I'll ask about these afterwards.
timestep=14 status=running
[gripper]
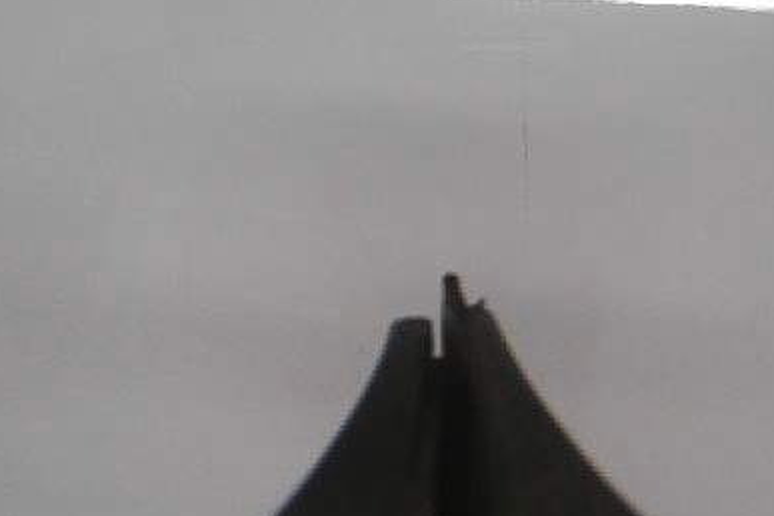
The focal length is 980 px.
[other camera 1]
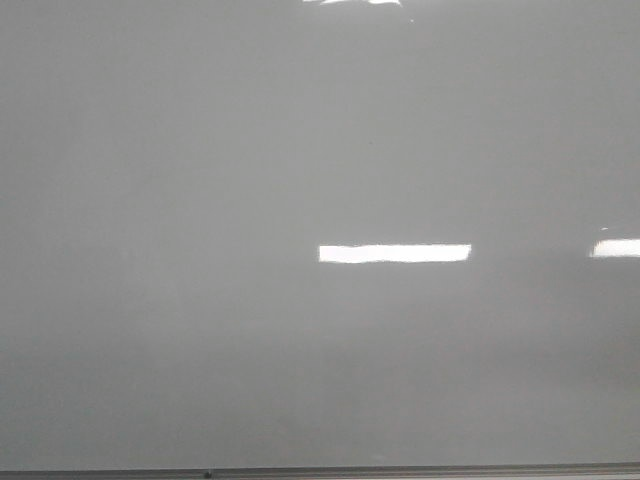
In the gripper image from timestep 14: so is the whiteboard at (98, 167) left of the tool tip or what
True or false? True.
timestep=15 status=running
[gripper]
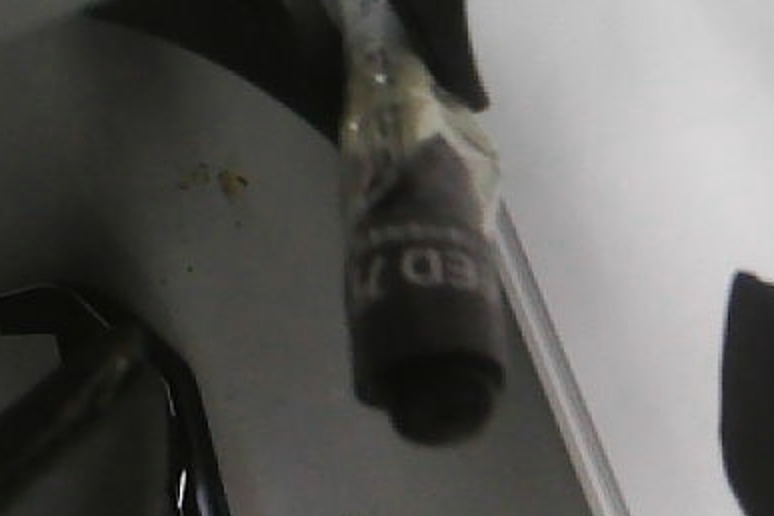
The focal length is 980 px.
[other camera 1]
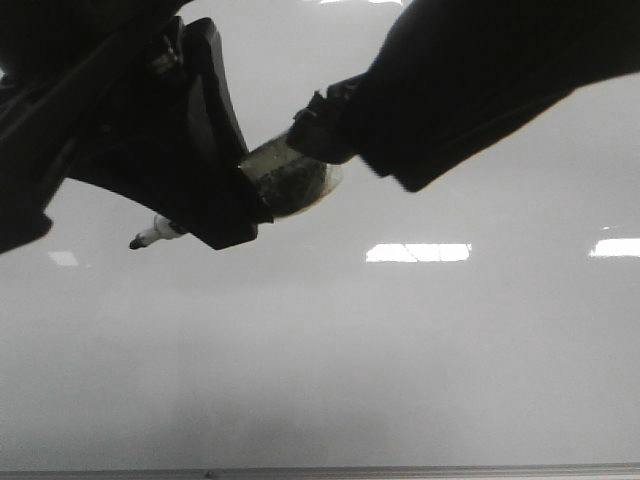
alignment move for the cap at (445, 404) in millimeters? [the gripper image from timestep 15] Jog 1 mm to the left and 3 mm down.
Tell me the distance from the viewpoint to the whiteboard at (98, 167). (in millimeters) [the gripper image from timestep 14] That's 329 mm.
